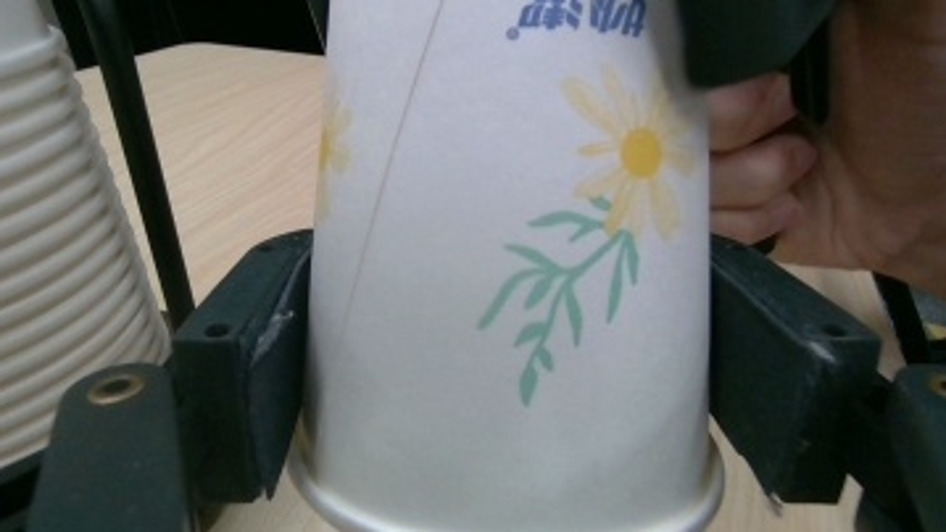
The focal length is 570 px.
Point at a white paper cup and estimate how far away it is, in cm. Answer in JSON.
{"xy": [504, 427], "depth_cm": 5.9}
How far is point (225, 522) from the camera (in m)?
0.144
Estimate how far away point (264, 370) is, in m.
0.065
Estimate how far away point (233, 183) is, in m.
0.314
